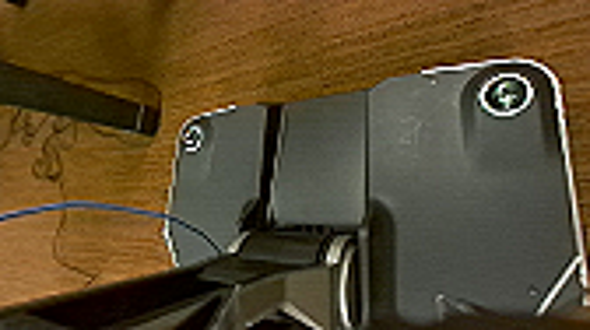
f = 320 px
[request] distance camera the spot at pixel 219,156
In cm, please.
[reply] Close to 62.5cm.
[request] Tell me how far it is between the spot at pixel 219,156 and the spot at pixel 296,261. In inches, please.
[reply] Roughly 12.3in in a straight line.
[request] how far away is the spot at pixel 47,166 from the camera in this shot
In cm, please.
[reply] Its depth is about 128.2cm.
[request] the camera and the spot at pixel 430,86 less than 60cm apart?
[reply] Yep.
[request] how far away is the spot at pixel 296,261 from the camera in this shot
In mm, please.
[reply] 388mm from the camera.
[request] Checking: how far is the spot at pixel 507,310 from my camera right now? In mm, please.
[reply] I'd estimate 361mm.
